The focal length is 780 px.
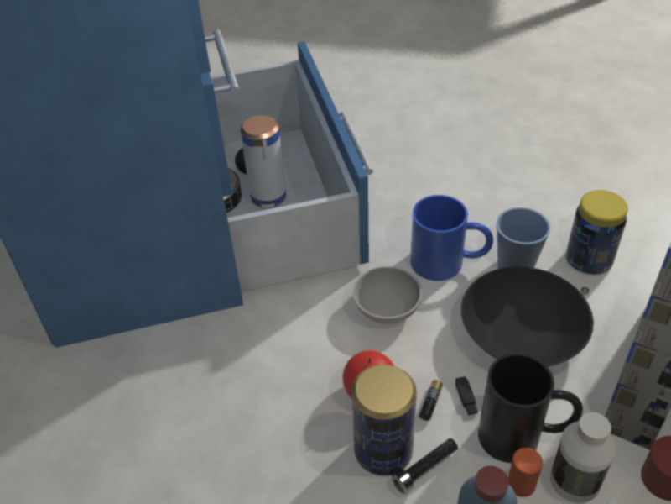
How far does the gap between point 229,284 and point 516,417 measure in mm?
402

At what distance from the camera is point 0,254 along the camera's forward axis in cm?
112.6

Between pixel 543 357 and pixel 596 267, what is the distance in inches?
6.45

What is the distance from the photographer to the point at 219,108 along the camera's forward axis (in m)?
1.22

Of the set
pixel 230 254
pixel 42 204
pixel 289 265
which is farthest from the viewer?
pixel 289 265

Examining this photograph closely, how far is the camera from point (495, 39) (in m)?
1.48

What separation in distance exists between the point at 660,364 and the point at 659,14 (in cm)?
99.0

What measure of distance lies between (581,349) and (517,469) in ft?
0.63

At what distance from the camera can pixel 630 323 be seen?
0.99 m

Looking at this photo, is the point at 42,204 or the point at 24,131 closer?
the point at 24,131

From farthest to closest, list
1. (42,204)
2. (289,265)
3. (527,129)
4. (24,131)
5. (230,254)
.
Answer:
1. (527,129)
2. (289,265)
3. (230,254)
4. (42,204)
5. (24,131)

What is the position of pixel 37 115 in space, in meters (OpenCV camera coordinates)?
(-0.294, -0.134, 0.770)

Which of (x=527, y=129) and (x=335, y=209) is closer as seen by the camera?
(x=335, y=209)

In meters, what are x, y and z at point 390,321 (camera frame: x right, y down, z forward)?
(0.069, 0.086, 0.977)

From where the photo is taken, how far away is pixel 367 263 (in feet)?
3.56

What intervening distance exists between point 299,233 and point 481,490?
0.42 meters

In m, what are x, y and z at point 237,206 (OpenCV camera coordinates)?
(-0.145, -0.068, 1.159)

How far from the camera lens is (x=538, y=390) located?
848 mm

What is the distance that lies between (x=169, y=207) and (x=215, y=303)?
0.18 m

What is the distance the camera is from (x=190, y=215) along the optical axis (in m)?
0.91

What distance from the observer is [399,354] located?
0.97m

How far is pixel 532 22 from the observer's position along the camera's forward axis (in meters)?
1.52
